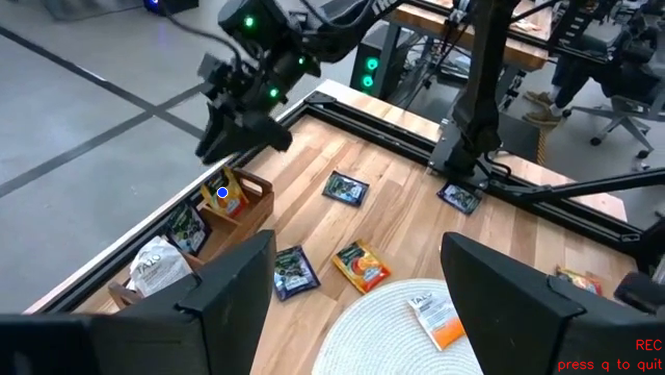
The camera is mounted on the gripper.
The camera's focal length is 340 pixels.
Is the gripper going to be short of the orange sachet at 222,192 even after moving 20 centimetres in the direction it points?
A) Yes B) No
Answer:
A) Yes
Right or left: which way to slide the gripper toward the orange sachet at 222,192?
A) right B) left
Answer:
B) left
